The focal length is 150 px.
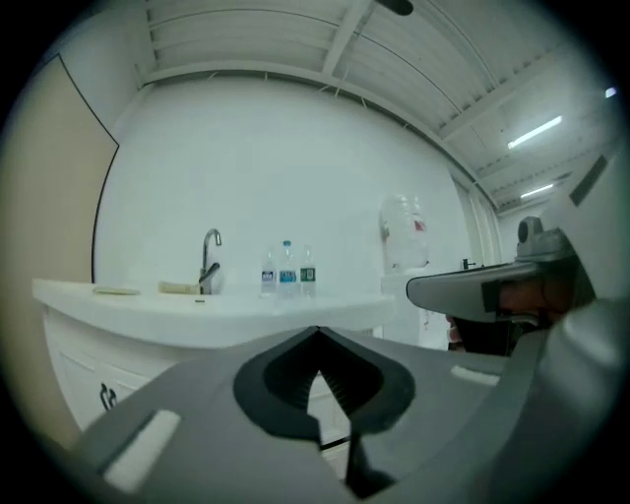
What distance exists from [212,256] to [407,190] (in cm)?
146.3

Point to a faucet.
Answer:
(206,272)

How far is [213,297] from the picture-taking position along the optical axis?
1.637 feet

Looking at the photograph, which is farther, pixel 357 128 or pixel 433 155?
pixel 433 155

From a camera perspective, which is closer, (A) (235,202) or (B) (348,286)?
(A) (235,202)

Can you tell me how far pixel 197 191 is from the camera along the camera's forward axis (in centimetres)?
61.2

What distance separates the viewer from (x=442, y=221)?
1.25 metres

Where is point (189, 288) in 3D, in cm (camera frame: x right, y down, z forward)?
(-50.1, 14.4, 47.2)

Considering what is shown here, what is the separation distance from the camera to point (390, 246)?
826 mm

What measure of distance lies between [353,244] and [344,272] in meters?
0.17

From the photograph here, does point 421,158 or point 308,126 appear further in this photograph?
point 421,158

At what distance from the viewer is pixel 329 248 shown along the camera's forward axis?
787 mm

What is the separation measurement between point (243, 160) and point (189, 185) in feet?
1.07

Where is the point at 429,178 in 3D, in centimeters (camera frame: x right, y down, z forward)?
(125.8, -82.4, 132.2)

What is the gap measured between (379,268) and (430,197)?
107.7 cm

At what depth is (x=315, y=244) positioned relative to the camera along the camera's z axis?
0.77 metres

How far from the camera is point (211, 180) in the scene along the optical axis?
64.3cm

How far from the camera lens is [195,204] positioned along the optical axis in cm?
60.2
